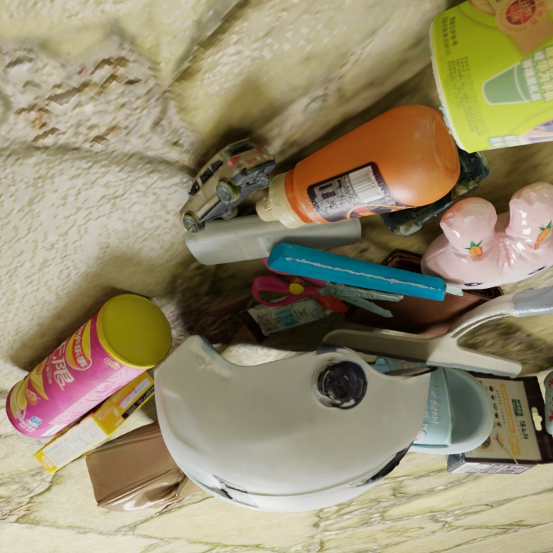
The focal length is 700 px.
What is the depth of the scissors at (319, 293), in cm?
60.8
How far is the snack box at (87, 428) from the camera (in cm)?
77.2
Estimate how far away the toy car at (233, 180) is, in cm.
49.4
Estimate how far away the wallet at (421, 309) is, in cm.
66.7
